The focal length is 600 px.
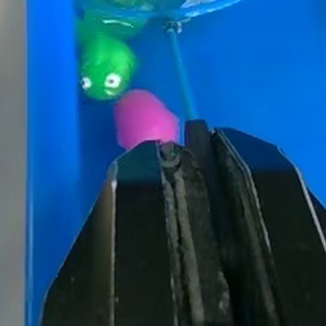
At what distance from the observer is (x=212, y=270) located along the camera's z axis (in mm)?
66

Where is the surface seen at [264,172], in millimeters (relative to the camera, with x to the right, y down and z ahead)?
(12, 1, 74)

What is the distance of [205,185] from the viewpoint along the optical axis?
0.267 feet

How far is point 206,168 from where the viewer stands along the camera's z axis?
84 mm

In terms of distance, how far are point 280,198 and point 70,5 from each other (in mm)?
79

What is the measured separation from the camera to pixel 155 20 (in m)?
0.189

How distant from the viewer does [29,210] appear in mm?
109

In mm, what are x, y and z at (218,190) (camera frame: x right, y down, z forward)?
(7, 4, 79)

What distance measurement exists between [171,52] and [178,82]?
11mm

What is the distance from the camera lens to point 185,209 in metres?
0.072

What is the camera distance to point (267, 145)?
8.2 centimetres

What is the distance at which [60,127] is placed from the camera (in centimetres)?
11.7

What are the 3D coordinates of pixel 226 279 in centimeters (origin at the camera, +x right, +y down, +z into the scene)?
(0.7, 1.3, 7.1)

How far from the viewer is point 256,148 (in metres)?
0.081

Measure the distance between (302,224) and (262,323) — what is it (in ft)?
0.042
